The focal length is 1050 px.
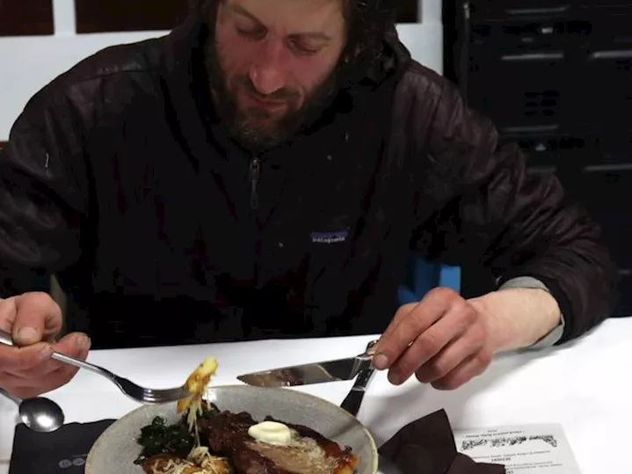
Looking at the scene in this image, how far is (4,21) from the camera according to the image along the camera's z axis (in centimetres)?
283

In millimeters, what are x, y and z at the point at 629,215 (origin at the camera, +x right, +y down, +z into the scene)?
(776, -55, 2619)

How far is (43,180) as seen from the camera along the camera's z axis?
4.73ft

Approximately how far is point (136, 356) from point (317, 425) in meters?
0.28

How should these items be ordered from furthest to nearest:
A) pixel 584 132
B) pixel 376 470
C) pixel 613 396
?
pixel 584 132 → pixel 613 396 → pixel 376 470

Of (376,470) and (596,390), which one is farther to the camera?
(596,390)

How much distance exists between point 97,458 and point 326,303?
616 millimetres

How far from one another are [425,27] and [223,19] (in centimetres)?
123

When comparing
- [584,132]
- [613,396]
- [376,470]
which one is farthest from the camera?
[584,132]

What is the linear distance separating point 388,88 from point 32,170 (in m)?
0.53

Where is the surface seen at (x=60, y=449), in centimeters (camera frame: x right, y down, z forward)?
(-27, 23, 111)

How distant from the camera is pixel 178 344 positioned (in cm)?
151

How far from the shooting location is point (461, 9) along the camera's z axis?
2432mm

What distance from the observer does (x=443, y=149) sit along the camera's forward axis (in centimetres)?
156

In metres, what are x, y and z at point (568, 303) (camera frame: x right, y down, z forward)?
(0.32, 0.08, 1.34)

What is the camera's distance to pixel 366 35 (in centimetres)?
145

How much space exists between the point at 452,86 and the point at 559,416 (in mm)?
603

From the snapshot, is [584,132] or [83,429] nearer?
[83,429]

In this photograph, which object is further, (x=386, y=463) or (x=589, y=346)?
(x=589, y=346)

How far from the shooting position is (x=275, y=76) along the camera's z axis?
1.33 metres

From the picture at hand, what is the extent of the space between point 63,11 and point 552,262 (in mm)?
1501

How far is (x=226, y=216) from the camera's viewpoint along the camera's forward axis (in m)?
1.51

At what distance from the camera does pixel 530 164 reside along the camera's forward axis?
8.30ft
